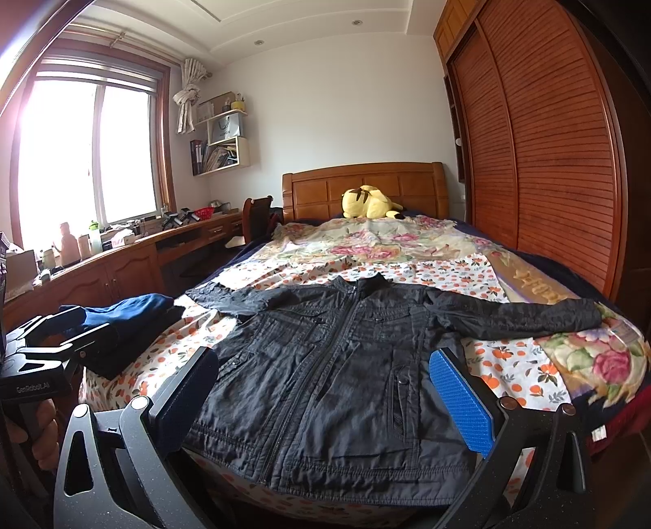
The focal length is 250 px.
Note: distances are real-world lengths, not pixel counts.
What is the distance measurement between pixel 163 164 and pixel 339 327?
2.087 meters

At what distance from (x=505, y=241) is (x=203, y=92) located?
3075mm

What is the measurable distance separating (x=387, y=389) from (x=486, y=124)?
1.644m

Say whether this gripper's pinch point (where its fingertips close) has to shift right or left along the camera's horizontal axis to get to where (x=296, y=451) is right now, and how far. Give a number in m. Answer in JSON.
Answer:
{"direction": "left", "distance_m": 0.030}

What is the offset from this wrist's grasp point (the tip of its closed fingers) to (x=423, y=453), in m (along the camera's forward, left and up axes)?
(0.064, -0.101, -0.141)

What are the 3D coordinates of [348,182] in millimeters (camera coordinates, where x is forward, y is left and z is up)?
(1999, -216, 818)

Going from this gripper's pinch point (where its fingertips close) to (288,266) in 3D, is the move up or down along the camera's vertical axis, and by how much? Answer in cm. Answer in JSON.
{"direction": "up", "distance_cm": 9.1}

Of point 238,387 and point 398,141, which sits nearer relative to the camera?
point 238,387

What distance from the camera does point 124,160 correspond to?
4.347 ft

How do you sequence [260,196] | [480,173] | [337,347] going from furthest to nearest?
1. [260,196]
2. [480,173]
3. [337,347]

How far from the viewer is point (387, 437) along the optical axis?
22.1 centimetres

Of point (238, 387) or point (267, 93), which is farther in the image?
point (267, 93)

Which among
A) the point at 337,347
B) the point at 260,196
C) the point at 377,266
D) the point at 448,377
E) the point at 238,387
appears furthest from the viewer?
the point at 260,196

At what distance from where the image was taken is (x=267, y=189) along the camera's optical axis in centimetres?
222.4

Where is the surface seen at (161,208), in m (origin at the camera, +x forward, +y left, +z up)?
(1.759, 1.383, 0.607)

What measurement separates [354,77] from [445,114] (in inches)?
34.87

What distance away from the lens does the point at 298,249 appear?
53.56 inches

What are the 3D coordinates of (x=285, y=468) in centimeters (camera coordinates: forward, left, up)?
(20.4, 3.9, -19.7)

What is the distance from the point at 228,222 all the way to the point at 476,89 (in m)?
2.195

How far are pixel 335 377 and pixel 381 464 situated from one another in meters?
0.161

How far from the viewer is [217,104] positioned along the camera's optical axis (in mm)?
1896

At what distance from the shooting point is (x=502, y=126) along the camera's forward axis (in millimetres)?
918

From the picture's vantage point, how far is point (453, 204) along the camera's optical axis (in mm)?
1931

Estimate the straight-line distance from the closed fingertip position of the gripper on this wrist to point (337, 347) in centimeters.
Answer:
31.5

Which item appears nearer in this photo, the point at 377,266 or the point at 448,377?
the point at 448,377

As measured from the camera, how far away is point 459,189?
1.888 meters

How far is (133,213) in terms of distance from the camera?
1493mm
